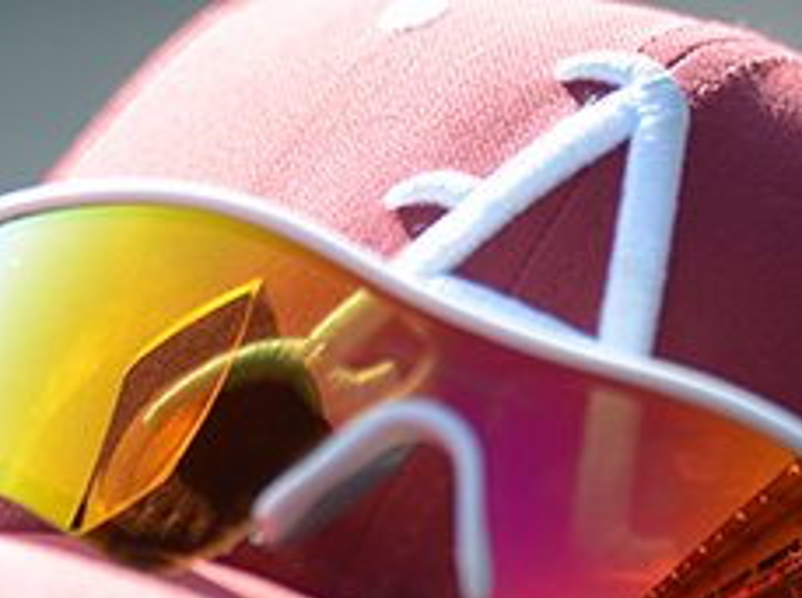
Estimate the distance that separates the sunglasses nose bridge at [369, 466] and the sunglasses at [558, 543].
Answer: roughly 23 millimetres
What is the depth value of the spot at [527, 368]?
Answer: roughly 482 millimetres
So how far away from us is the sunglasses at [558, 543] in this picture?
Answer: roughly 491 millimetres
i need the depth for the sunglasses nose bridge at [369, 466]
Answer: roughly 480 millimetres
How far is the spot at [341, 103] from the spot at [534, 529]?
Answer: roughly 62 millimetres
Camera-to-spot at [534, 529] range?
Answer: roughly 488 millimetres
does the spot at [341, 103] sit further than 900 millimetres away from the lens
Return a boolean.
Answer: false
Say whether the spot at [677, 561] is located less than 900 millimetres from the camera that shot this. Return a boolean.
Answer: true
